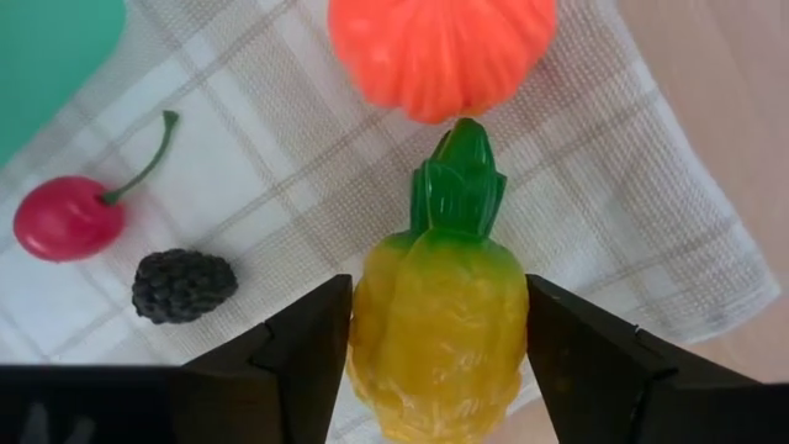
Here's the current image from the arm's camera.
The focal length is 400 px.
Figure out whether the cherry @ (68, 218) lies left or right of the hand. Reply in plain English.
To line up with the cherry @ (68, 218), the gripper must shift left.
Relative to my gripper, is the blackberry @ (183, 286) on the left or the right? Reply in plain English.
To bring the tool in line with the blackberry @ (183, 286), nudge it left.
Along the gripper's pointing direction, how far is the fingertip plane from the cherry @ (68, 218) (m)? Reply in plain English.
Only counting the approach direction, the cherry @ (68, 218) is forward of the fingertip plane by 0.006m.
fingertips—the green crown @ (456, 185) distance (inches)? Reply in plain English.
The gap between the jaw tips and the green crown @ (456, 185) is about 1.4in.
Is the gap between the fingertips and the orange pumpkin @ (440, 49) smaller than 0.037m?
No.
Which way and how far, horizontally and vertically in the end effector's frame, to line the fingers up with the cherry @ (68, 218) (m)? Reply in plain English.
To line the gripper up with the cherry @ (68, 218) in its own frame, it should move 0.101m left and 0.020m up.
